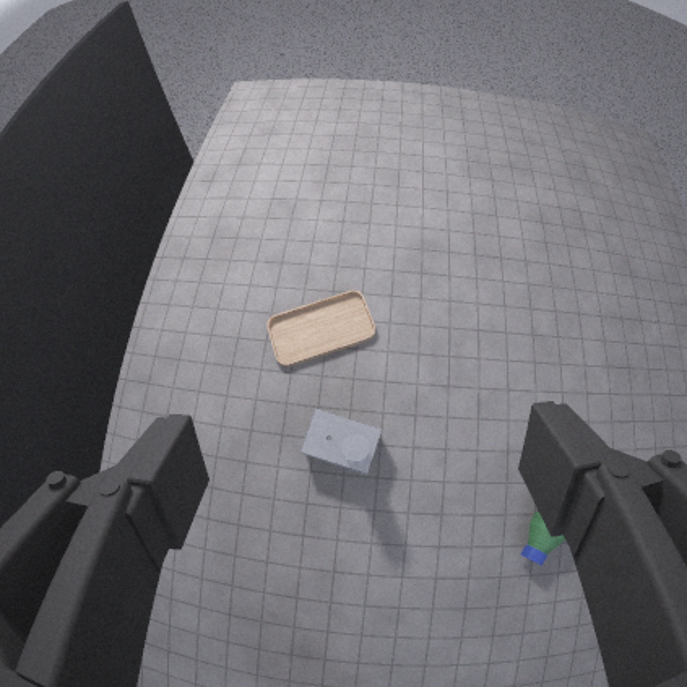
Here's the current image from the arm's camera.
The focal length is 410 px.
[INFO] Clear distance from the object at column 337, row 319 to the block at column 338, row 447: 7.0 centimeters
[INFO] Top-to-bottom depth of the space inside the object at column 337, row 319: 0.9 centimeters
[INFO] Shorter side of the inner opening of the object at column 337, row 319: 6.5 centimeters
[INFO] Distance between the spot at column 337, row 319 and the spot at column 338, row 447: 17.2 centimeters
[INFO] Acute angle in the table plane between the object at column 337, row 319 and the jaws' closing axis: 18°
